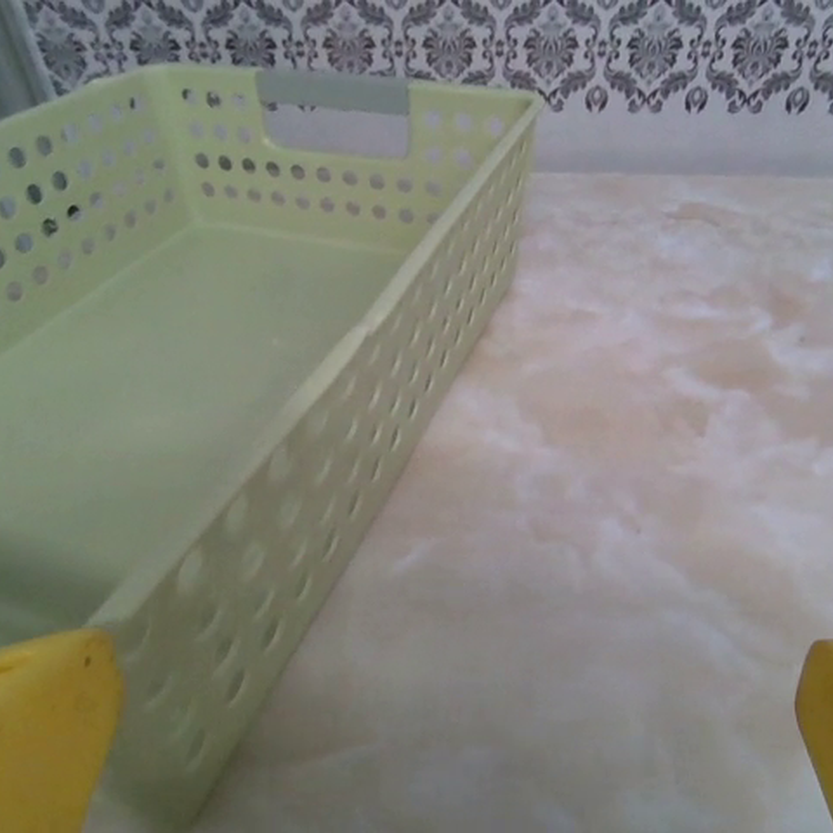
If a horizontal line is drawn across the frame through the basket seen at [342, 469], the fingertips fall below it.
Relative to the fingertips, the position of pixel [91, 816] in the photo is lower.
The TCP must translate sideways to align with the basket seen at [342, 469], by 29 mm to the left.
